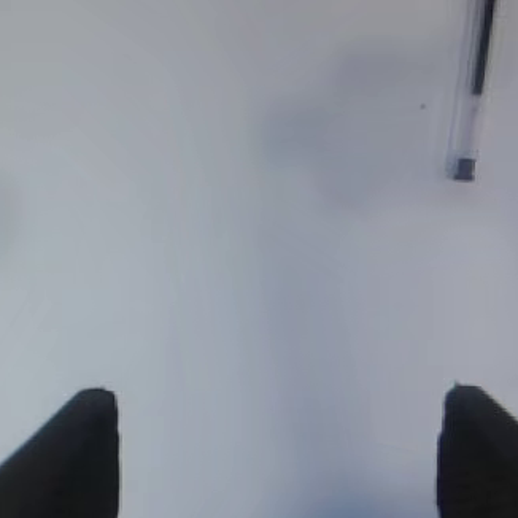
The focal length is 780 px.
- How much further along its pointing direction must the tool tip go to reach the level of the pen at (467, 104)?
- 23.2cm
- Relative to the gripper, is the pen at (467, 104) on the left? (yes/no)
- No
